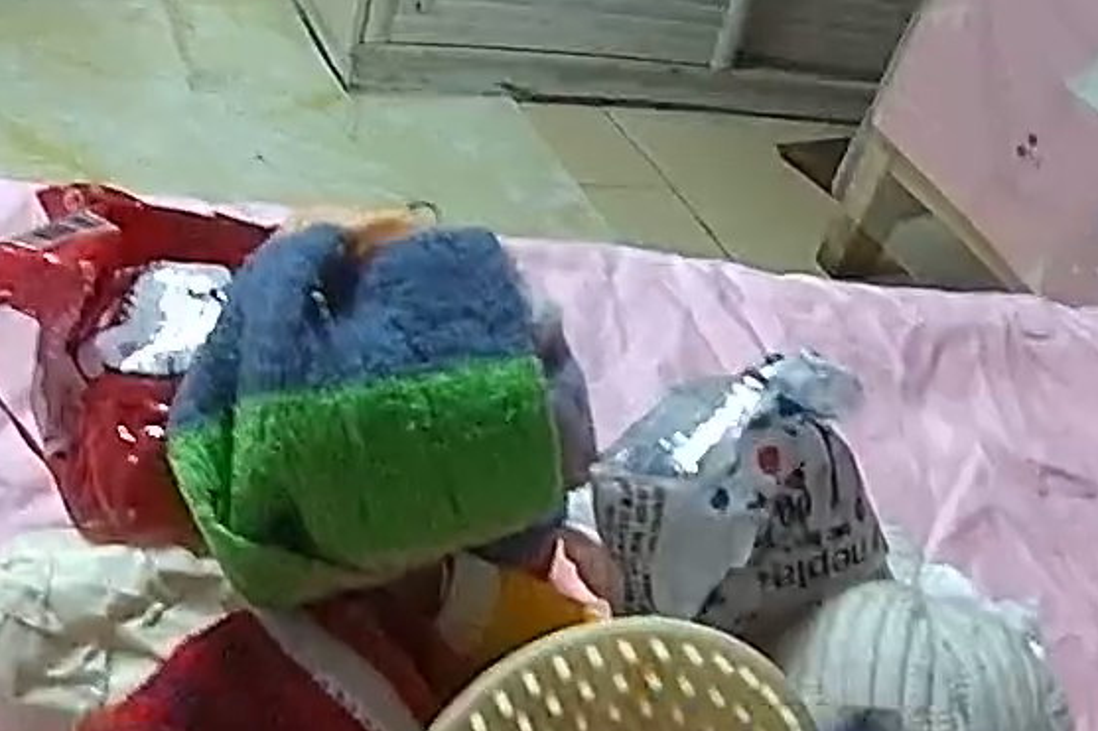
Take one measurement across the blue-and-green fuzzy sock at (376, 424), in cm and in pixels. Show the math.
Actual span ≈ 4.7 cm
Endpoints: (329, 221), (411, 572)
Span in the image = √((411 − 329)² + (572 − 221)²) = 360 px
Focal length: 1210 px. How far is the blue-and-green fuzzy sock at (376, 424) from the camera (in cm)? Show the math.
Distance = focal length × actual span ÷ span in the image = 1210 × 4.7 ÷ 360 = 15.8 cm
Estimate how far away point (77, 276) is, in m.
0.193
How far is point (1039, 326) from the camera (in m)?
0.365
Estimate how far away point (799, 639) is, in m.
0.169
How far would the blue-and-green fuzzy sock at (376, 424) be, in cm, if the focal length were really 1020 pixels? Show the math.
Distance = focal length × actual span ÷ span in the image = 1020 × 4.7 ÷ 360 = 13.3 cm
